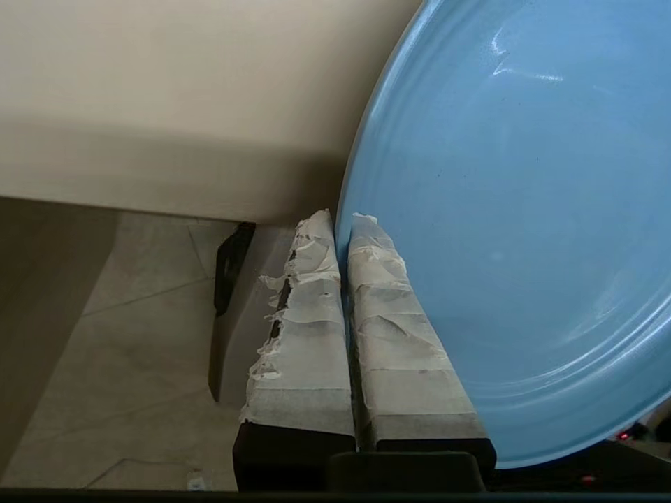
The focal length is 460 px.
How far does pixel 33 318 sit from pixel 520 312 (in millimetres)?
508

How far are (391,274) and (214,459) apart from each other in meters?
1.460

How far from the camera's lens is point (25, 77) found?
0.121 meters

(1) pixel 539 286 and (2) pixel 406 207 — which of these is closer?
(2) pixel 406 207

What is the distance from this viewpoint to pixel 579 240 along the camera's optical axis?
0.189m

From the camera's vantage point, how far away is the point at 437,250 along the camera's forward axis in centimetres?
16.6

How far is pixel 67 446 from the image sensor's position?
4.006 feet

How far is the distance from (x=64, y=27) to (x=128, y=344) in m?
1.164

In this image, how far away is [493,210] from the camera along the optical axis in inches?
6.67

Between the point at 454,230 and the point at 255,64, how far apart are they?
0.088 metres

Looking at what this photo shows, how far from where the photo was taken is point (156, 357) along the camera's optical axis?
3.865 feet

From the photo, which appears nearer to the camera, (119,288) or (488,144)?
(488,144)

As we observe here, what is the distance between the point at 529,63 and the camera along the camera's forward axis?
0.488 feet

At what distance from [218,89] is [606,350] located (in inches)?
7.55

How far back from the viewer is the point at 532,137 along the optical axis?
16.3 cm

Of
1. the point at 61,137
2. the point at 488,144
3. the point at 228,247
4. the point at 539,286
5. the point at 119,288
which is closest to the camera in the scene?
the point at 61,137

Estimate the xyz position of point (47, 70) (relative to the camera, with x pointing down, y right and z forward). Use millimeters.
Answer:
(-51, -81, 122)

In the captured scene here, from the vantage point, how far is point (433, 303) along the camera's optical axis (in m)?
0.173

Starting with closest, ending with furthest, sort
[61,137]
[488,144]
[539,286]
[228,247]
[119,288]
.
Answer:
[61,137] → [488,144] → [539,286] → [228,247] → [119,288]

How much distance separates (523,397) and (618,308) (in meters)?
0.058

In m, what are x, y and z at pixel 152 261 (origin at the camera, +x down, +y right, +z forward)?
(0.025, -0.444, 1.067)

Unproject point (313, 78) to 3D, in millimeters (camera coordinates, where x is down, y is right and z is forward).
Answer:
(-54, -7, 142)

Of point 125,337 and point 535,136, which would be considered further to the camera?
point 125,337
